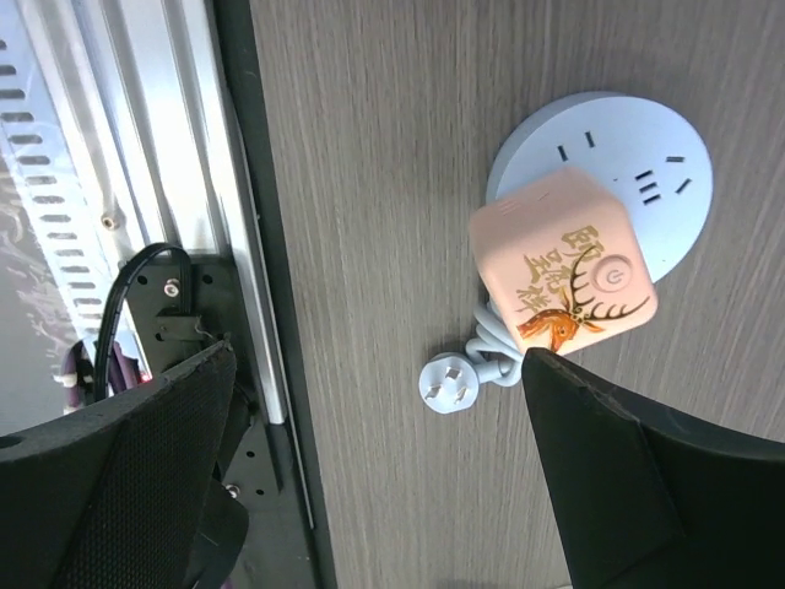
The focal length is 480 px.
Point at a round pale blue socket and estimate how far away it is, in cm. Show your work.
Position in the image: (638, 147)
Opposite edges: (518, 127), (707, 215)
Apparent size = √((707 - 518)² + (215 - 127)²) = 208 px
True size ≈ 9.8 cm
Distance = focal length · true size / apparent size = 480 · 9.8 / 208 = 22.6 cm
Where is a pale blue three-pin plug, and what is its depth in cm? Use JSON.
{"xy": [444, 383], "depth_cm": 28.9}
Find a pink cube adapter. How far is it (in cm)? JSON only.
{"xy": [562, 258], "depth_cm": 17.7}
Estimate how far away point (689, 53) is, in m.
0.22
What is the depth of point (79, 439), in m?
0.08
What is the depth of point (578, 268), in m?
0.18
